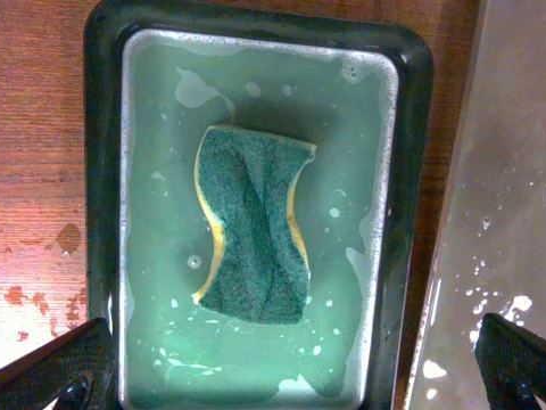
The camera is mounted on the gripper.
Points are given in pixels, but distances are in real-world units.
- How far is point (133,208) located from point (415,317)? Reply in plain English.
- The vector from point (133,208) to point (415,317) has a length of 213 mm.
- Estimate depth: point (257,174). Reply in plain English.
- The range from the camera to point (257,174) is 220 mm.
- farther from camera: point (145,362) or point (256,308)? Reply in plain English.
- Comparing how far point (145,362) and point (256,308) are from the camera, the farther is point (145,362).
